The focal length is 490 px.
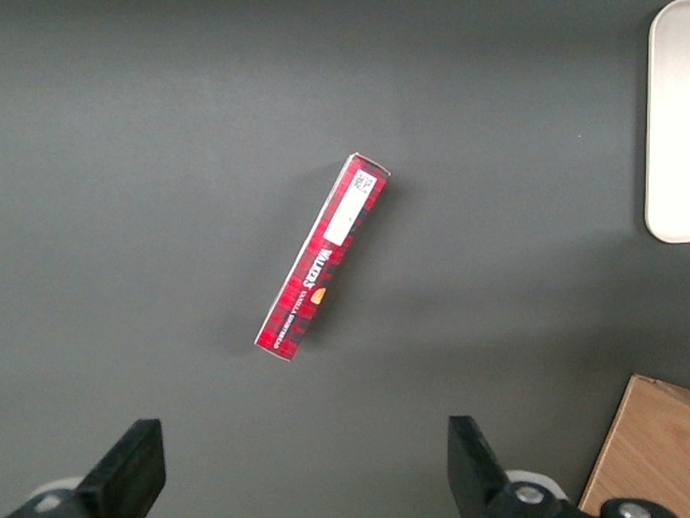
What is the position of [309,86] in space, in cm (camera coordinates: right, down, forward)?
(-3.8, -18.5, 52.3)

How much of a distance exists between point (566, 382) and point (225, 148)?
47.8cm

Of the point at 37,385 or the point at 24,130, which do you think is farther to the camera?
the point at 37,385

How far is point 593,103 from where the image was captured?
21.04 inches

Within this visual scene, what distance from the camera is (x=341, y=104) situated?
1.727ft

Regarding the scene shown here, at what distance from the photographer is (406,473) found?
59.5cm

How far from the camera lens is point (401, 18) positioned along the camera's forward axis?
20.31 inches

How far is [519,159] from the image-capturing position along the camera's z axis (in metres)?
0.540

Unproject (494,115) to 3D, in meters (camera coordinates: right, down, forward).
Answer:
(0.162, -0.156, 0.533)

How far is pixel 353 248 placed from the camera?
0.563 m

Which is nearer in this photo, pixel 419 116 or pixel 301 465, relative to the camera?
pixel 419 116

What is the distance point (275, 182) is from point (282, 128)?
5.8cm

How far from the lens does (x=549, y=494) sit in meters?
0.099

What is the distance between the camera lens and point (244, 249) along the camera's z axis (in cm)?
54.6

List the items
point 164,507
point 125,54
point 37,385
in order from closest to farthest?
point 125,54, point 37,385, point 164,507

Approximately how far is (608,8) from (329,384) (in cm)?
51.2

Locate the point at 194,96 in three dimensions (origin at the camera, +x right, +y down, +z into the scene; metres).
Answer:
(-0.162, -0.175, 0.522)

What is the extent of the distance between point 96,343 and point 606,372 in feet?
1.967

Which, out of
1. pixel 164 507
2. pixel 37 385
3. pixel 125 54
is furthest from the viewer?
pixel 164 507

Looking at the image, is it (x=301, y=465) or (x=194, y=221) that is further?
(x=301, y=465)

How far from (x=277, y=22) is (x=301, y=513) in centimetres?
57.2

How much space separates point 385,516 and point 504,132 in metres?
0.480

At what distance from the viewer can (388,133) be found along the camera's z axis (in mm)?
532
